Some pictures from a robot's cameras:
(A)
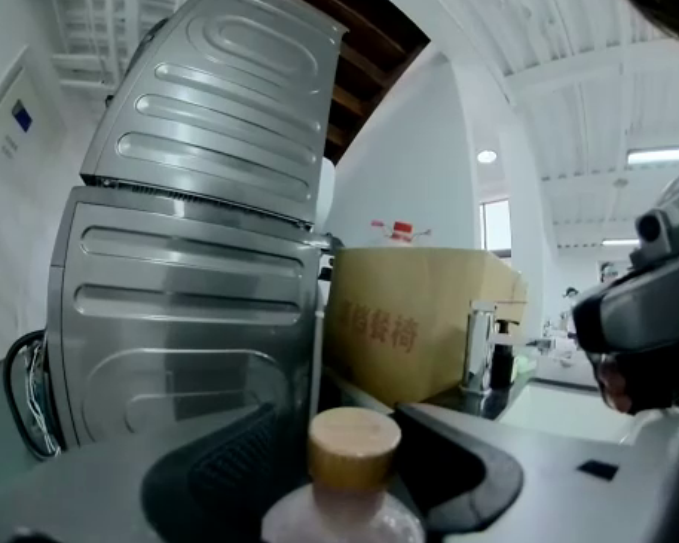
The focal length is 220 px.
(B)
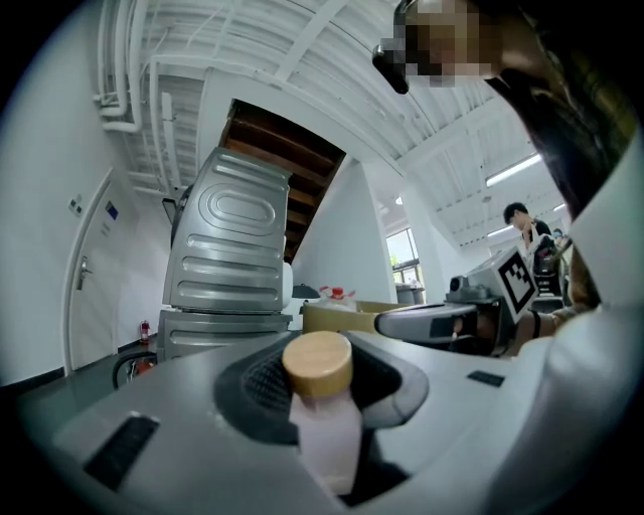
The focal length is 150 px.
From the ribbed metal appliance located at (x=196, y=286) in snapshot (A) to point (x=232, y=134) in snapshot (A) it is 0.300 m.
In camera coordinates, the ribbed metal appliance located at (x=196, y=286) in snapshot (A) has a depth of 0.344 m.
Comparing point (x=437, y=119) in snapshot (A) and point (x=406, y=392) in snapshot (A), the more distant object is point (x=437, y=119) in snapshot (A).
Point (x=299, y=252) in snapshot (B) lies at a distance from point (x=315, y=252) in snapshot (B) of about 0.442 m.
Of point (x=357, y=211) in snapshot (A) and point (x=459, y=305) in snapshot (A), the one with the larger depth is point (x=357, y=211) in snapshot (A).
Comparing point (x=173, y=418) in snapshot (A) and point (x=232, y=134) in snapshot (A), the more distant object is point (x=232, y=134) in snapshot (A).
